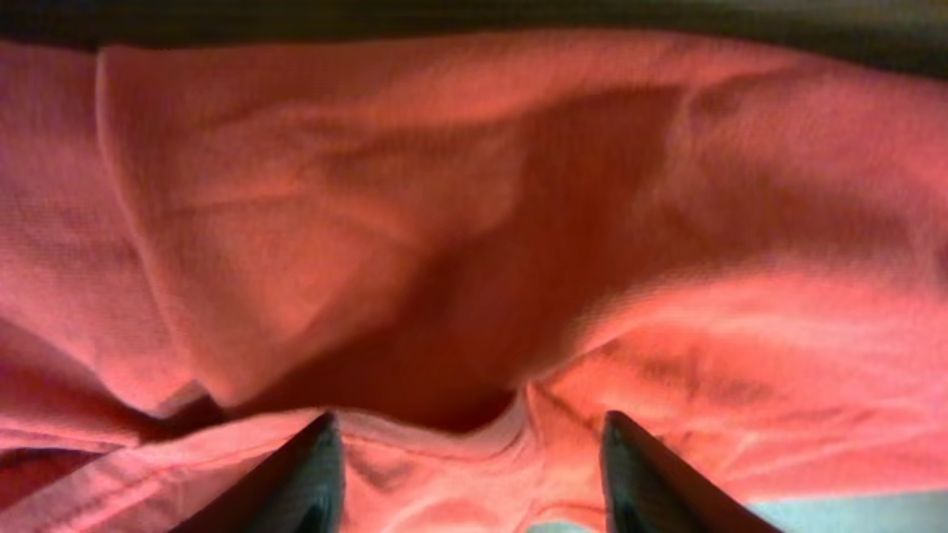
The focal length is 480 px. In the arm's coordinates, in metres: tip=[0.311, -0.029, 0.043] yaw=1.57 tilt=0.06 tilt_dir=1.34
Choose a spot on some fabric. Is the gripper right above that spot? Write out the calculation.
Fabric: at (482, 236)
Going straight down, the gripper lands at: (467, 370)
Error right in the image: about 0.004 m
Error up in the image: about 0.029 m
Image right, in the arm's axes = (cos(yaw), sin(yaw)) = (cos(1.57), sin(1.57)) = (0.001, 1.000)
Image up, in the arm's axes = (-sin(yaw), cos(yaw)) = (-1.000, 0.001)
Move = error right * image right + error up * image up = 0.004 * (0.001, 1.000) + 0.029 * (-1.000, 0.001) = (-0.029, 0.004) m
Target = tip + move = (0.311, -0.029) + (-0.029, 0.004) = (0.282, -0.025) m
Length of the move = sqrt((-0.029)^2 + 0.004^2) = 0.029 m
Lined up (within 0.02 m)? 0.029 >= 0.02, so no
